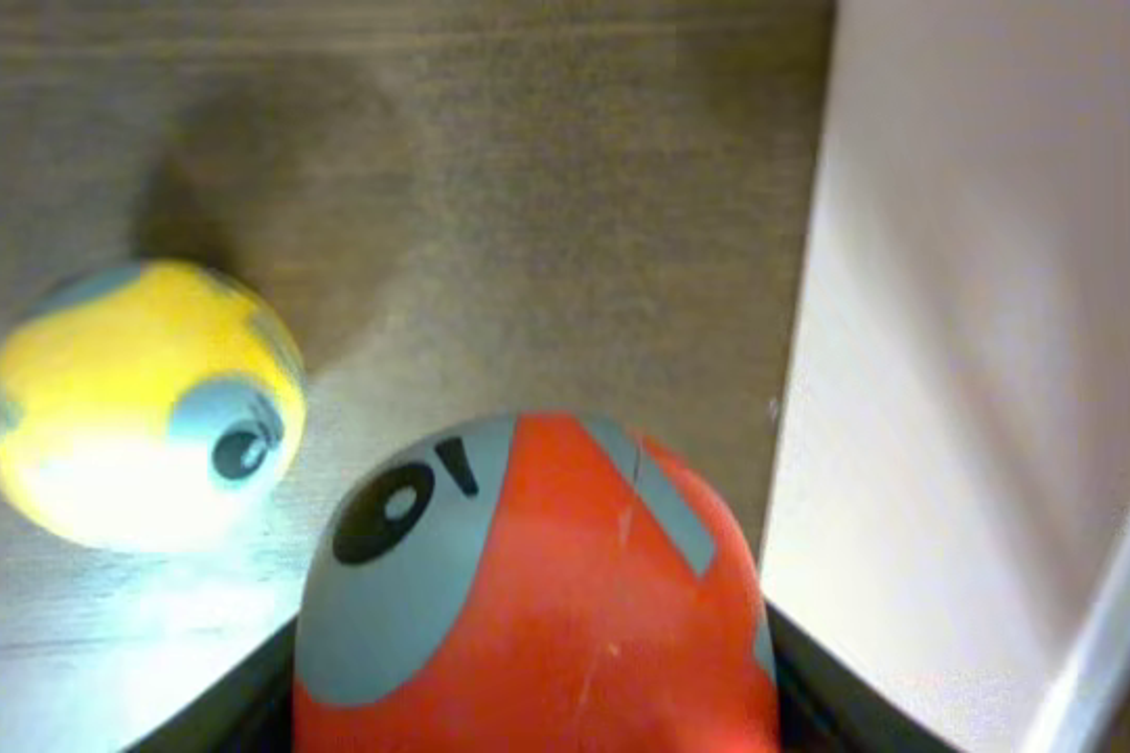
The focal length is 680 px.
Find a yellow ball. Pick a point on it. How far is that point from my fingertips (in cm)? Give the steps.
Where the fingertips would meet: pixel (538, 619), depth: about 9.5 cm
Yellow ball: pixel (145, 419), depth: about 12.1 cm
Forward = object depth - fingertip depth = 12.1 - 9.5 = 2.6 cm
Right of the fingertips: about -7.1 cm
Down from the fingertips: about -2.6 cm
Total distance = sqrt(forward^2 + right^2 + down^2) = sqrt(2.6^2 + (-7.1)^2 + (-2.6)^2) = 8.0 cm
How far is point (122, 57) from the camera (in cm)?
14.9
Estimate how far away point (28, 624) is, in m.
0.22
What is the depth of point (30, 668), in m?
0.23
